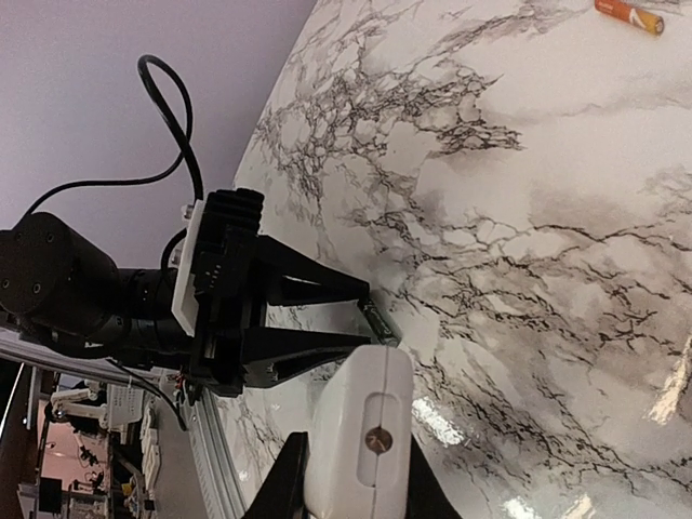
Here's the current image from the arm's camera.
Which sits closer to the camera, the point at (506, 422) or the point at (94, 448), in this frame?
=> point at (506, 422)
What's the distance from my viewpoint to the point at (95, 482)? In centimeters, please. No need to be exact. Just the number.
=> 254
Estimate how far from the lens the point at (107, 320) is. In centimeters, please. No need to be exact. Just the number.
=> 19
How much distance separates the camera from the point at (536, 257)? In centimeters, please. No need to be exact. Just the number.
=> 16
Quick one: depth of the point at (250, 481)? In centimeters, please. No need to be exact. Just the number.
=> 32
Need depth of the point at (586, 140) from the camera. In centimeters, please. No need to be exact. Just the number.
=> 14
